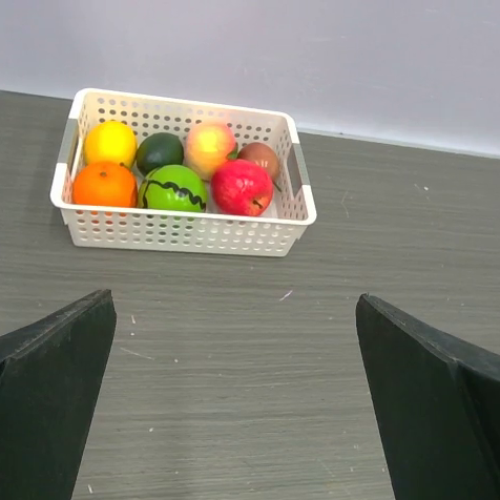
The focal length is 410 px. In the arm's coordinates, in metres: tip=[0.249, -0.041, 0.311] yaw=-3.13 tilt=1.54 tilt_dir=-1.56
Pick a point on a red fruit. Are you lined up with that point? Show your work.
Red fruit: pixel (242, 184)
Going straight down, the gripper lands at: (171, 463)
Offset right in the image ≈ 0.047 m
Offset up in the image ≈ 0.301 m
Image right, in the arm's axes = (cos(yaw), sin(yaw)) = (cos(-3.13), sin(-3.13)) = (-1.000, -0.012)
Image up, in the arm's axes = (-sin(yaw), cos(yaw)) = (0.012, -1.000)
Move = offset right · image right + offset up · image up = 0.047 · (-1.000, -0.012) + 0.301 · (0.012, -1.000) = (-0.043, -0.302) m
New position = tip + move = (0.249, -0.041) + (-0.043, -0.302) = (0.206, -0.343) m
Length of the move = √((-0.043)² + (-0.302)²) = 0.305 m
Lined up (within 0.02 m)? 0.305 ≥ 0.02, so no
